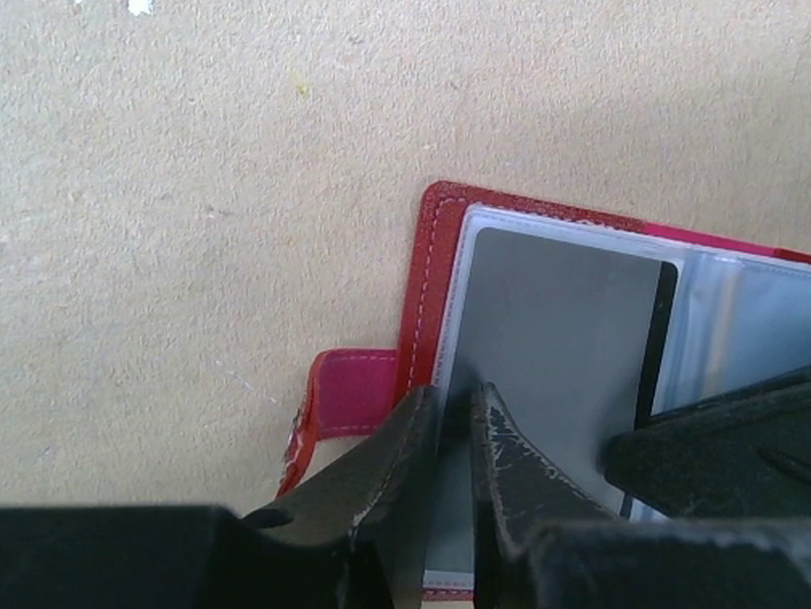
**I'm aiming for the grey credit card near (x=552, y=335): left or right from here?**
Right.

**The red card holder near (x=432, y=247): nearer than 5 centimeters to the end effector's fingertips? Answer yes or no.**
Yes.

**Guess how far the grey credit card near (x=552, y=335) is from the lens.**
16 centimeters.

